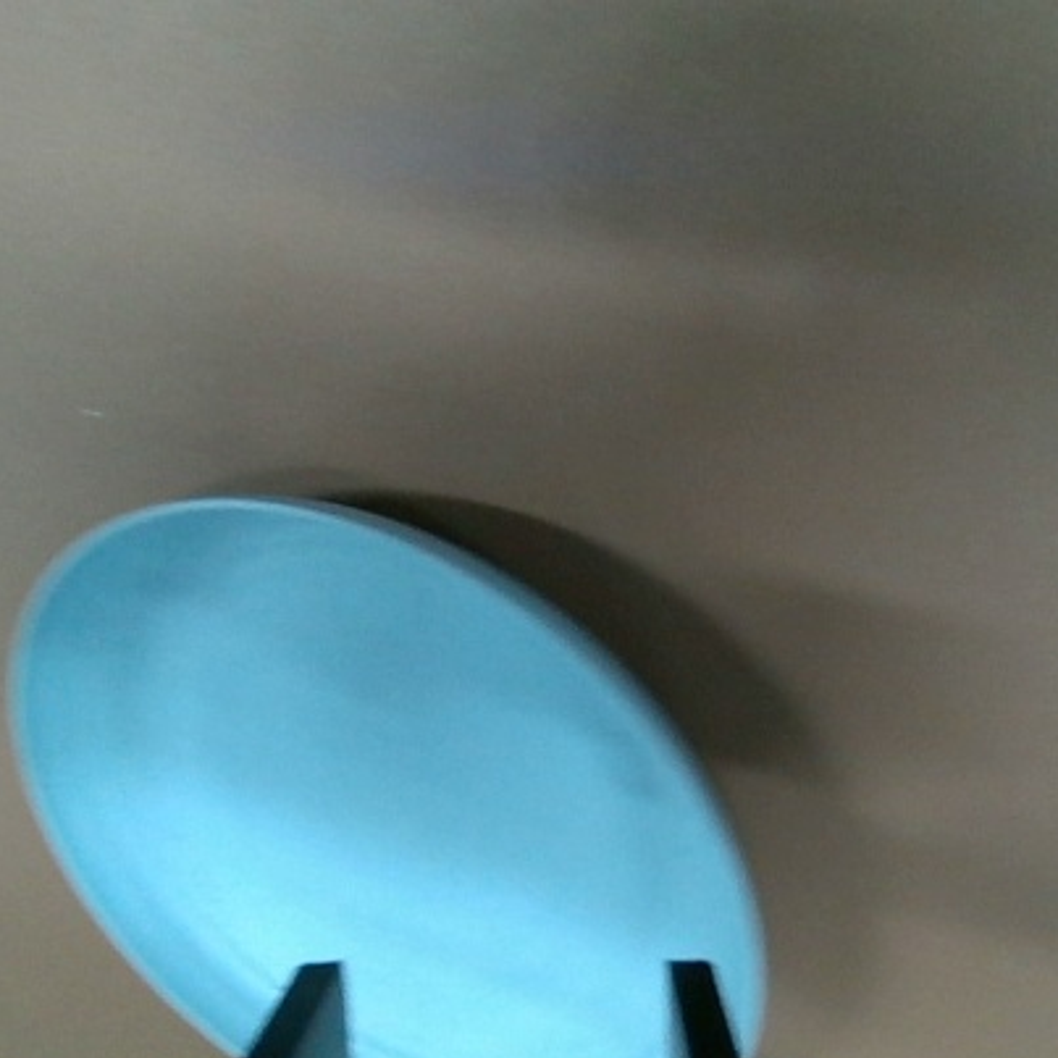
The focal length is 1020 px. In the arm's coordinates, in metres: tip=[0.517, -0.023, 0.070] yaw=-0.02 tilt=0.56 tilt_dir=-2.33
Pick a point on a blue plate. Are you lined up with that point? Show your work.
Blue plate: pixel (313, 741)
Where the gripper would land: (650, 756)
Offset right in the image ≈ -0.090 m
Offset up in the image ≈ -0.021 m
Image right, in the arm's axes = (cos(yaw), sin(yaw)) = (cos(-0.02), sin(-0.02)) = (1.000, -0.020)
Image up, in the arm's axes = (-sin(yaw), cos(yaw)) = (0.020, 1.000)
Move = offset right × image right + offset up × image up = -0.090 × (1.000, -0.020) + (-0.021) × (0.020, 1.000) = (-0.090, -0.019) m
Target = tip + move = (0.517, -0.023) + (-0.090, -0.019) = (0.427, -0.042) m
Distance to move = √((-0.090)² + (-0.019)²) = 0.092 m
Lined up (within 0.02 m)? 0.092 ≥ 0.02, so no
